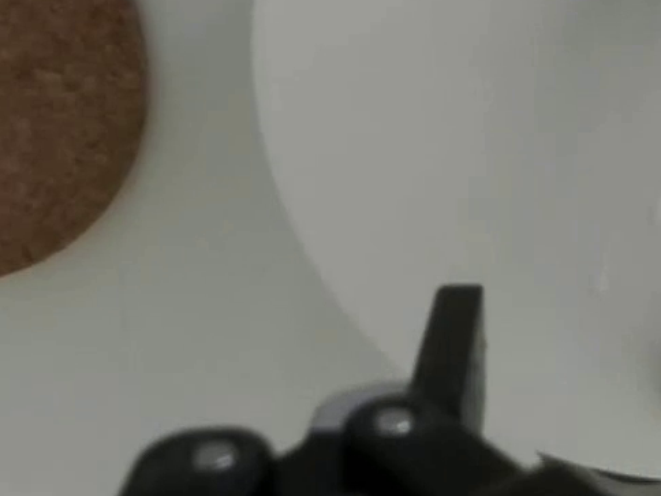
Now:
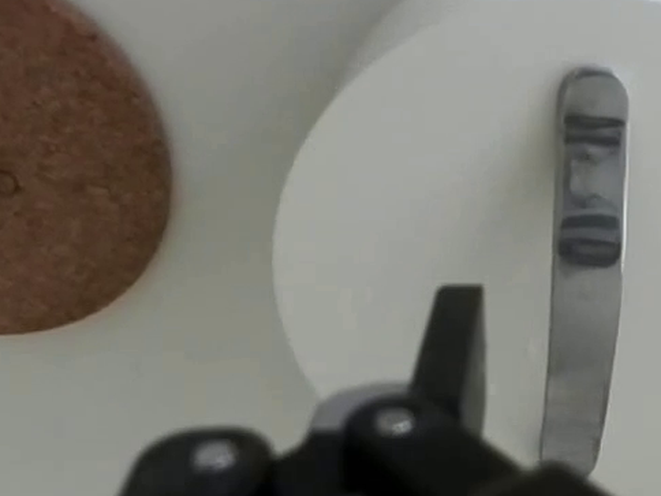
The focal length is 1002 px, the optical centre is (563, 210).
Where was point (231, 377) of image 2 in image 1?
[243, 333]
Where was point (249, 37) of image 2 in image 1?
out of view
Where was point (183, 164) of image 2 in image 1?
[161, 37]
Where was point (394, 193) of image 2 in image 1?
out of view
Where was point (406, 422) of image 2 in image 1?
on the gripper
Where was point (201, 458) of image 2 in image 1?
on the gripper
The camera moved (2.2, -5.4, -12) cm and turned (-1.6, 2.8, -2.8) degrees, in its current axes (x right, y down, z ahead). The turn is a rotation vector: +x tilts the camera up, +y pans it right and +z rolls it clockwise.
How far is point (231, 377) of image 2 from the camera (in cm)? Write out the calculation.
Match in image 1: (243, 333)
Lens distortion: small
Corrected for the turn = (243, 333) rotated by (1.6, -2.8, 2.8) degrees = (184, 289)
Shift in y = 289 - 377 = -88 px
Pixels from centre = 289 - 210 = 79 px
Depth = (focal length * move down - pixels from centre * move ahead) / shift = (1002 * (-5.4) - 79 * (-12)) / (-88) = (-5410.8 - (-948)) / (-88) = -4462.8 / (-88) = 50.7 cm
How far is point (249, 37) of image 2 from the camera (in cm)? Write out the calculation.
Match in image 1: out of view, so can't triangulate
Depth ≈ 42.0 cm
